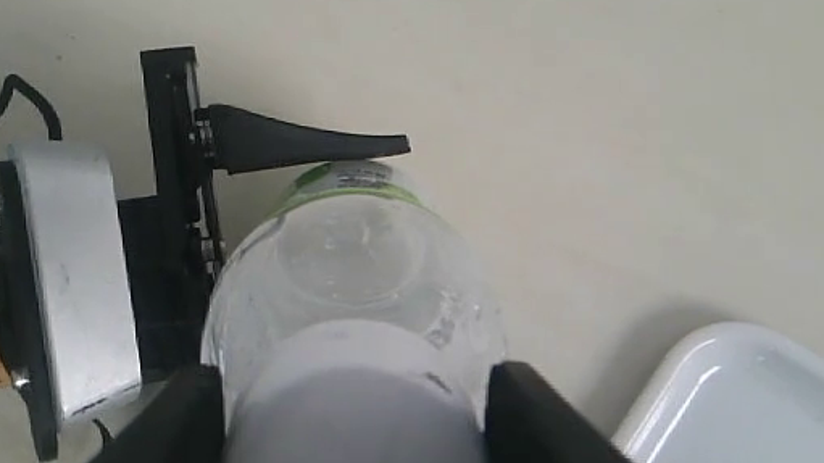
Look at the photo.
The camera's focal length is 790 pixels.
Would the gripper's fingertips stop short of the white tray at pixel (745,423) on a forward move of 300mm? Nope
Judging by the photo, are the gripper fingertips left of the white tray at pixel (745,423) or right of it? left
